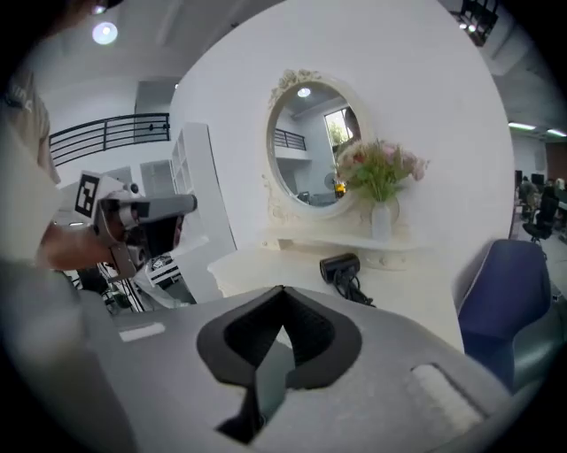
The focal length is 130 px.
is the camera less than 100 centimetres away from the tabletop @ (266, 265)
(Y/N)
=> Y
In this picture, how far from the camera is pixel (222, 241)? Roughly is fine. Write numbers in words.
=> one hundred thirty-one centimetres
Could you estimate how far pixel (334, 105) is from the camera? Roughly is fine. Write numbers in words.
=> thirty-nine centimetres
Let me know the depth of pixel (299, 136). Roughly is fine. Write numbers in words.
=> fifty-four centimetres
Let me know the depth of pixel (206, 188). Roughly is fine. Write numbers in words.
=> one hundred twelve centimetres
